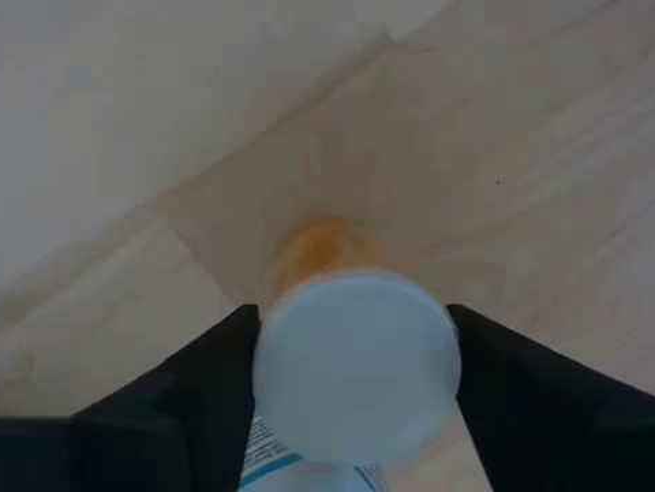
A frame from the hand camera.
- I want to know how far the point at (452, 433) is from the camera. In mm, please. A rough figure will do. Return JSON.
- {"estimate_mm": 174}
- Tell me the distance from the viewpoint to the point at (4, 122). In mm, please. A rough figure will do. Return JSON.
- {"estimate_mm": 126}
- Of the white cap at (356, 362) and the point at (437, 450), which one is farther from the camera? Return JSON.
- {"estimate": "point at (437, 450)"}
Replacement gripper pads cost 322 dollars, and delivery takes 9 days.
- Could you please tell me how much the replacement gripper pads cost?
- The replacement gripper pads cost 322 dollars.
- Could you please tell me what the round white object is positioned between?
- The round white object is between the two black gripper fingers.
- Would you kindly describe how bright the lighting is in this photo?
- The lighting is rather dim and muted.
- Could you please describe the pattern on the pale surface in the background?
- It has a soft, streaky pattern that resembles wood grain.
